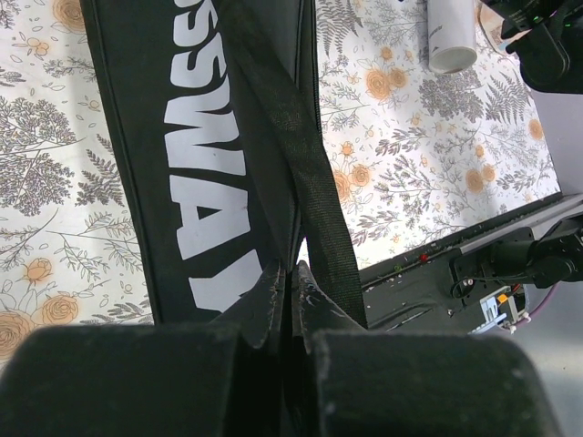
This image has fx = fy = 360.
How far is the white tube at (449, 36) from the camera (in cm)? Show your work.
Real size ≈ 6.2 cm
Edge pixels: (429, 37), (475, 35)
Size in pixels = √((475 - 429)² + (37 - 35)²) = 46 px
Distance = focal length × real size / size in pixels = 360 × 6.2 / 46 = 48.5 cm
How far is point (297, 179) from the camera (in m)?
0.15
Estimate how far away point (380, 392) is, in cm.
3.1
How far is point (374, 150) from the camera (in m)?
0.48
